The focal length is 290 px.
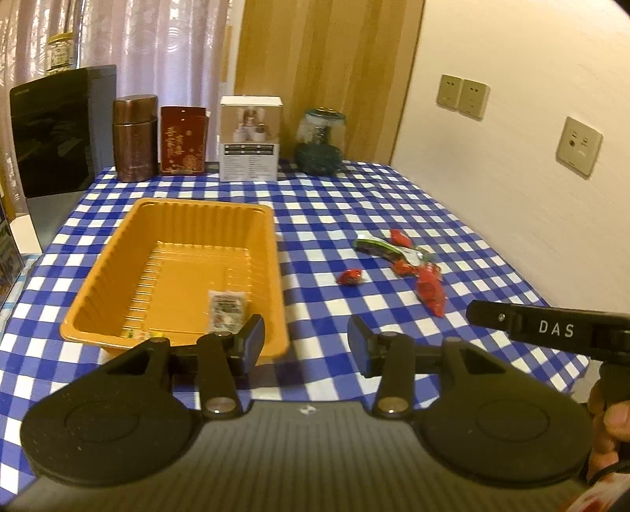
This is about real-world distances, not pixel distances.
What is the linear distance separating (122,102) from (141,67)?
0.989 m

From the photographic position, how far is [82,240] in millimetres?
389

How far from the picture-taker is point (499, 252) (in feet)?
1.785

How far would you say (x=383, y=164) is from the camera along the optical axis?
908mm

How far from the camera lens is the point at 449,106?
0.632 m

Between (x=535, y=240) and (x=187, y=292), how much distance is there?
2.024 ft

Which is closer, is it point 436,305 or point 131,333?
point 131,333

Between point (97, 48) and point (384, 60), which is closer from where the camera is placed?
point (384, 60)

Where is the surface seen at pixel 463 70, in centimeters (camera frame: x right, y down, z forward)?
(39.2, -44.8, 55.8)

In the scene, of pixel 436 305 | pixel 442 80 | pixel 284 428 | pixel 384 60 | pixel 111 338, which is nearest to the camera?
pixel 284 428

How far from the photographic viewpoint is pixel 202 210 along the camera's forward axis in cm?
42.1

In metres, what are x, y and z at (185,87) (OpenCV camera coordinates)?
(-0.624, -0.831, 1.254)

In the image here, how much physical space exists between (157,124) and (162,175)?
123mm

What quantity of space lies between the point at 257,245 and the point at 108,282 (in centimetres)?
20.9

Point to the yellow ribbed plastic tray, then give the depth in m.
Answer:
(99, 276), 0.259 m

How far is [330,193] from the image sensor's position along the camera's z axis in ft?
2.156

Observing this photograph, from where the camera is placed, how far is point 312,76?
0.680 meters

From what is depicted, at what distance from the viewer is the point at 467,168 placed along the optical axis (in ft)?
2.011
